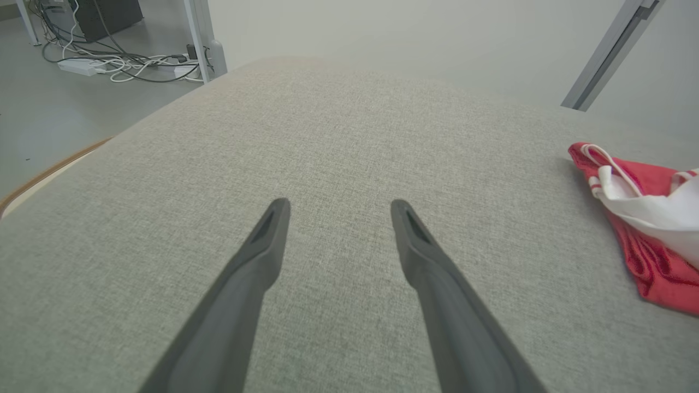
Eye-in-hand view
the depth at the point at [129, 321]?
A. 13 centimeters
B. 26 centimeters
Answer: A
Which has the lower depth value, the point at [264, 53] or the point at [108, 232]?
A. the point at [108, 232]
B. the point at [264, 53]
Answer: A
How much is the distance from the point at [129, 321] to the point at [264, 53]?
A. 21 centimeters
B. 81 centimeters
C. 41 centimeters
Answer: B
Tell me the distance from the camera to the point at [550, 333].
A. 4 centimeters
B. 27 centimeters
C. 14 centimeters
D. 7 centimeters
Answer: C
